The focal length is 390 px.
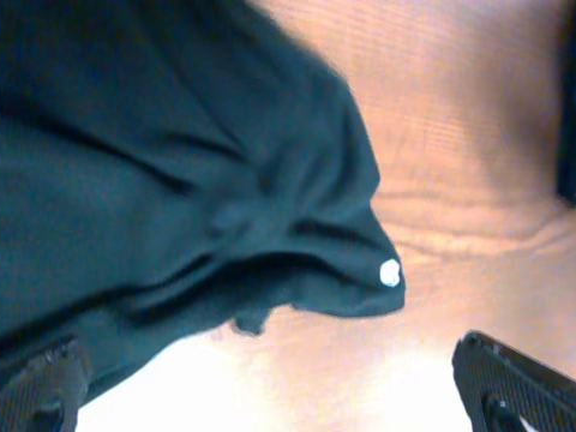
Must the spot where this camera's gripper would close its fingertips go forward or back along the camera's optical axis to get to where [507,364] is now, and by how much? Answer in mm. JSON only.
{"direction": "back", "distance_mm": 18}

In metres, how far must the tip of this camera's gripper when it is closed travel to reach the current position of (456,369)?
0.047

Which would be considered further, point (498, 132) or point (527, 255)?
point (527, 255)

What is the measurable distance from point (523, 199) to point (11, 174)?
0.416 meters

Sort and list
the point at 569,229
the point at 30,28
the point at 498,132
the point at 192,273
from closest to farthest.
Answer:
the point at 30,28 → the point at 192,273 → the point at 498,132 → the point at 569,229

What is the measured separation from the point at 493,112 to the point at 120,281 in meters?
0.334

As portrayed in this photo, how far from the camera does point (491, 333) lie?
37.7 centimetres

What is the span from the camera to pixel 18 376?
0.225 ft

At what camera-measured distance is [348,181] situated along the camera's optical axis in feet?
0.896

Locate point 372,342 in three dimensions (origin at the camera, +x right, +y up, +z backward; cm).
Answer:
(6.4, -9.6, -29.9)

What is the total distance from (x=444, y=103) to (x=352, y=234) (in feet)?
0.458

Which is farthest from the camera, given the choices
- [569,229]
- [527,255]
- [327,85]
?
[569,229]

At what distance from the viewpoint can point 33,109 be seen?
0.575ft

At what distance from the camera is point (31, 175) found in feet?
0.582

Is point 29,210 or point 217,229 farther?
point 217,229

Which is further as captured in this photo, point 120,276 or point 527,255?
point 527,255

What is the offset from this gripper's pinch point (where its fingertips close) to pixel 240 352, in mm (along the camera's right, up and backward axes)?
(-25, -51, -147)

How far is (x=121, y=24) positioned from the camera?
0.630 ft

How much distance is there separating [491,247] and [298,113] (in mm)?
235

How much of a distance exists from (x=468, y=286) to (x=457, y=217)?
0.065 metres

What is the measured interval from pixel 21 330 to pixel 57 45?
0.449ft

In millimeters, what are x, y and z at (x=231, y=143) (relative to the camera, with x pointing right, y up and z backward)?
(-34, 42, -227)

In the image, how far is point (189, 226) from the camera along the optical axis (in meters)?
0.218

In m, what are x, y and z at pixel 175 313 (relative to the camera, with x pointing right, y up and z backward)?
(-0.062, -0.054, -0.212)

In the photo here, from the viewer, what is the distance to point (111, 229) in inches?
7.77

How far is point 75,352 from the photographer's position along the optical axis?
0.288 ft

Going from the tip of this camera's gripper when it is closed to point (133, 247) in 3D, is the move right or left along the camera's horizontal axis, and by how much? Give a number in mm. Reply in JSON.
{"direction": "left", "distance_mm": 77}
